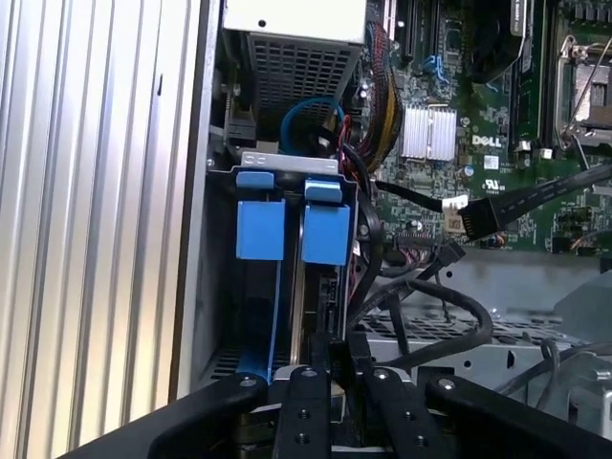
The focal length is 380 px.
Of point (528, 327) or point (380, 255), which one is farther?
point (528, 327)

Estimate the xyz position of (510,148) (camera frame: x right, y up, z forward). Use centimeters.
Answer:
(17.3, 7.2, 32.0)

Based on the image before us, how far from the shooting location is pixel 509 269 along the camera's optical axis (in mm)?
332

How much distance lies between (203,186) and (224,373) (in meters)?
0.117

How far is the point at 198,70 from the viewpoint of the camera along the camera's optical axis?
155 mm

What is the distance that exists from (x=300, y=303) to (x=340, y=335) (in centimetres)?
2.4

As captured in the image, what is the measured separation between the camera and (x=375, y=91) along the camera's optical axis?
0.238 meters

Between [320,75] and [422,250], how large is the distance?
0.560 feet

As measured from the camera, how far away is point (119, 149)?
1.041 feet

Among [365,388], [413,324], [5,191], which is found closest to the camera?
[365,388]

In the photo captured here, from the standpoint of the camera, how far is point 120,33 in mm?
321

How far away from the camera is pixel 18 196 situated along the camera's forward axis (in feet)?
1.011

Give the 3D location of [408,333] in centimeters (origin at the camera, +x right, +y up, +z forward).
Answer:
(7.0, -6.8, 25.7)

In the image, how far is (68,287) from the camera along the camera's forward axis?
30.9cm

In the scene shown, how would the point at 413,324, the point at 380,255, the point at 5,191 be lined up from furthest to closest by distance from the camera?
the point at 5,191
the point at 413,324
the point at 380,255

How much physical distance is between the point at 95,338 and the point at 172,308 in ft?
0.221

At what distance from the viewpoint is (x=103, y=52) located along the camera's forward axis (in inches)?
12.55

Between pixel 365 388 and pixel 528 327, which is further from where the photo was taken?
pixel 528 327

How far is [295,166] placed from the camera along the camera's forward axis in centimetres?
17.1

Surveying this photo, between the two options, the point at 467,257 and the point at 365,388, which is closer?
the point at 365,388

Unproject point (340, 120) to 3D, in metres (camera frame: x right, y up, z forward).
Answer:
(0.020, 0.067, 0.226)

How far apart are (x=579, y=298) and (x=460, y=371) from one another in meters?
0.116

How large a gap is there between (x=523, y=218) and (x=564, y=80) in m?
0.126
